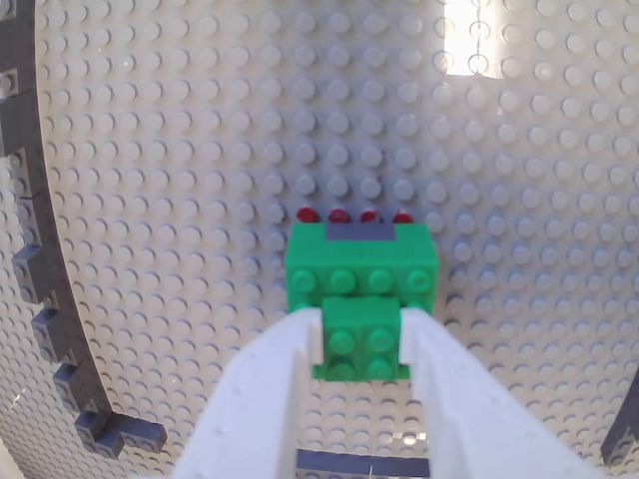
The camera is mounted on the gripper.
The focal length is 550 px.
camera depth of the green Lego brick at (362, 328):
4.4 in
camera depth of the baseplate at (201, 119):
5.3 in
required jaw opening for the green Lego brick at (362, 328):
0.6 in
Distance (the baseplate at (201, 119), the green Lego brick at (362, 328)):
2.6 in
